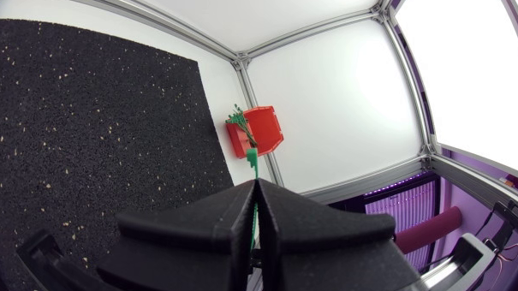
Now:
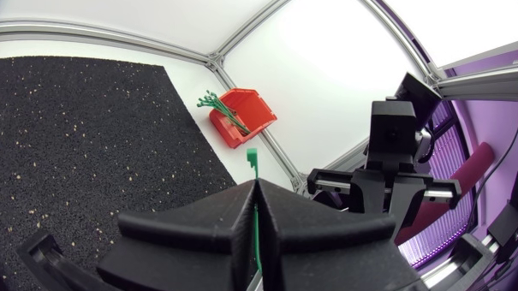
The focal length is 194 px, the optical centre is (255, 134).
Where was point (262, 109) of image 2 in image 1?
[273, 126]
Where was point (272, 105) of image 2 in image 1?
[282, 124]
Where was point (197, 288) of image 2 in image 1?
on the gripper
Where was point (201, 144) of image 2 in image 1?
[217, 154]
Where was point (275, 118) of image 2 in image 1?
[282, 138]
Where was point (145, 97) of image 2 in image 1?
[178, 99]
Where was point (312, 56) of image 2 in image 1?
[332, 91]
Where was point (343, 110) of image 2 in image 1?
[342, 149]
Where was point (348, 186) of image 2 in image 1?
hidden
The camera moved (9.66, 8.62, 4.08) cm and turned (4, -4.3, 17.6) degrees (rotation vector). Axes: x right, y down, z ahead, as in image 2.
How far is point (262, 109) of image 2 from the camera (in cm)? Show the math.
In image 1: (273, 126)
Lens distortion: small
With the camera's turn undone = (273, 126) rotated by (-4, 4.3, -17.6) degrees = (286, 132)
Disparity in x = 286 - 262 = 24 px
Pixels from centre = 286 - 255 = 31 px
Depth = (focal length * move right - pixels from centre * move ahead) / disparity = (194 * 9.66 - 31 * 4.08) / 24 = (1874.04 - 126.48) / 24 = 1747.56 / 24 = 72.8 cm
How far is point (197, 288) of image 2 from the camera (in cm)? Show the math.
In image 1: it moves with the camera, so can't triangulate
Estimated depth ~ 2.8 cm
